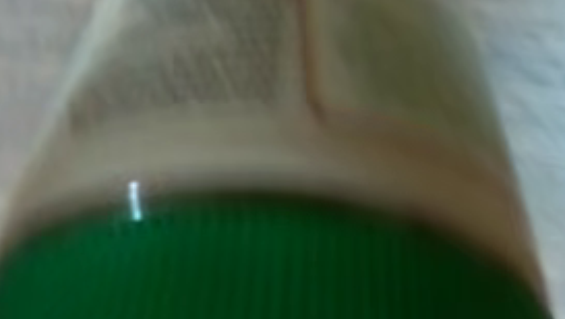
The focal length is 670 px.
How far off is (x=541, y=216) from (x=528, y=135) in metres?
0.028

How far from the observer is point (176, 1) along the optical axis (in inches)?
3.48

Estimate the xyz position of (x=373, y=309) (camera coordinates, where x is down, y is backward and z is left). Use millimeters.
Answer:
(13, -59, -8)

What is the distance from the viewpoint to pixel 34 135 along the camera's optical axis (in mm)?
145

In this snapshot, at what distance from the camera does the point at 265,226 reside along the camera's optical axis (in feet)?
0.204

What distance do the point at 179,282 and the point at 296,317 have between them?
11 mm

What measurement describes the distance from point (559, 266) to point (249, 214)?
134mm

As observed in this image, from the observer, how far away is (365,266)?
0.202 ft

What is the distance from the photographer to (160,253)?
0.062 m

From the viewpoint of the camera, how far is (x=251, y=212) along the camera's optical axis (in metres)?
0.063

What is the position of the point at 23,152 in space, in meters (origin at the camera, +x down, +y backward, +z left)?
(-0.002, -0.149, 0.057)

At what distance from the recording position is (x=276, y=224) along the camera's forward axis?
62mm

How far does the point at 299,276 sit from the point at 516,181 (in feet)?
0.331

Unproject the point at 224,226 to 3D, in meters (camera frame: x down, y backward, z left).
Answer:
(0.006, -0.063, 0.005)

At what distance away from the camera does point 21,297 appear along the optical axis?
6.7cm

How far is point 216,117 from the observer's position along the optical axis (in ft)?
0.234
